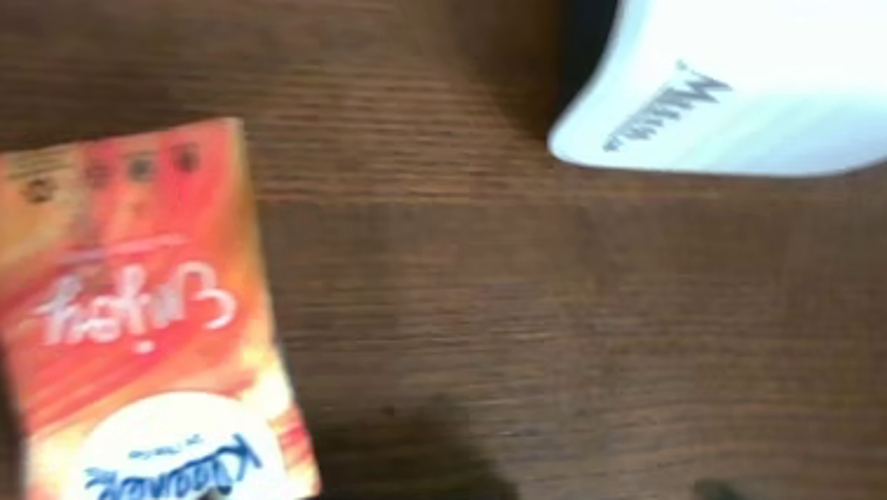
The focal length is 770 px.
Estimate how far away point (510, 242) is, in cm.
18.7
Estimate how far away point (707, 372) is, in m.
0.196
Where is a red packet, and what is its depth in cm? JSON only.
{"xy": [106, 226], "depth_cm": 13.6}
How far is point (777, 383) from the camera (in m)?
0.200
